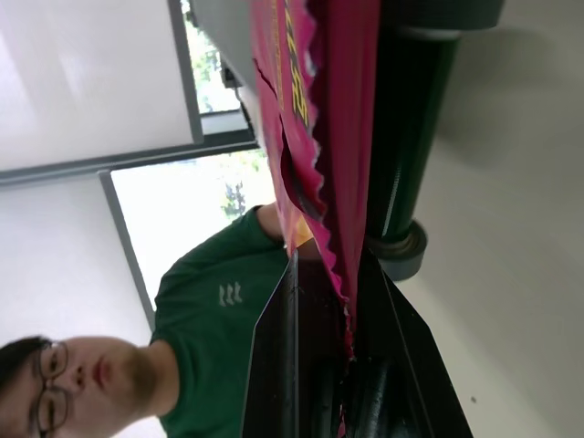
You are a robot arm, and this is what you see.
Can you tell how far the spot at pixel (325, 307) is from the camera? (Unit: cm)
Maybe 6.6 centimeters.
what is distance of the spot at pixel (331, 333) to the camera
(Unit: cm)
I'd say 6.4 centimeters.
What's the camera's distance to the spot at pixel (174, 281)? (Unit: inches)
I'd estimate 33.4 inches.
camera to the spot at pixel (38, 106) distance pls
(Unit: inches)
Roughly 35.1 inches.
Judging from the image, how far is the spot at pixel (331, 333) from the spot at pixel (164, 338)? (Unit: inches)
roughly 31.5 inches
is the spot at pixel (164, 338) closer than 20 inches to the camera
No.
